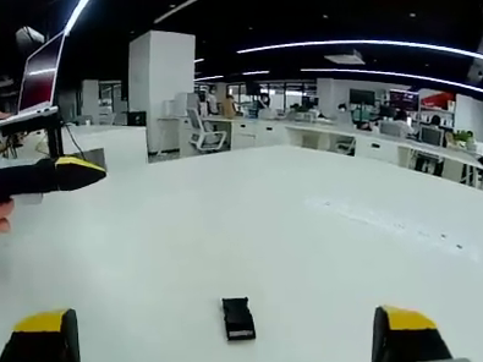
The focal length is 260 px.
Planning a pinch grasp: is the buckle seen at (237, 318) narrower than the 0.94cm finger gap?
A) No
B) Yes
A
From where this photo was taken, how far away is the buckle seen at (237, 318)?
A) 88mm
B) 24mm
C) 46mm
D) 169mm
D
